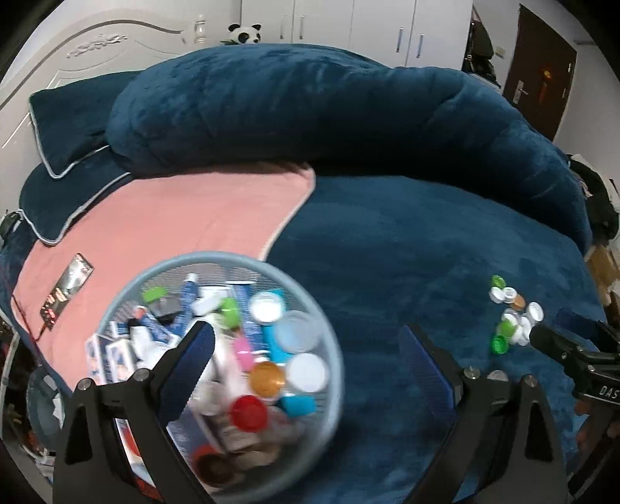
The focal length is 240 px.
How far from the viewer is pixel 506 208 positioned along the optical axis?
515mm

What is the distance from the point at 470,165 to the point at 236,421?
0.659m

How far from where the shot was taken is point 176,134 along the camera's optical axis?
41.8 cm

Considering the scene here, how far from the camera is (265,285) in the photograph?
24.6 cm

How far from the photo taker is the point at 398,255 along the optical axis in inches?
14.51

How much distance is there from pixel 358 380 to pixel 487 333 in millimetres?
213

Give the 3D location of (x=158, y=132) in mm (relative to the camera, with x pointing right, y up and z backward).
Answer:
(-348, 292, -411)

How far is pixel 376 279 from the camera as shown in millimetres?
330

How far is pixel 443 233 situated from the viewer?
1.372 feet

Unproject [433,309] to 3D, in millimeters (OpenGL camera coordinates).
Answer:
(175, -71, -299)

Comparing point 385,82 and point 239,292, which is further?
point 385,82

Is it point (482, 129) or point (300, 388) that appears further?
point (482, 129)

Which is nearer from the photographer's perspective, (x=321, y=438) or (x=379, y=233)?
(x=321, y=438)

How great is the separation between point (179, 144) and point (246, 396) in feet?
1.703

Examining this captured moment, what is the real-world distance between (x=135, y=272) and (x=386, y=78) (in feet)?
1.886

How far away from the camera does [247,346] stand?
191 millimetres

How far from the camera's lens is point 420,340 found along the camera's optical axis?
0.302ft
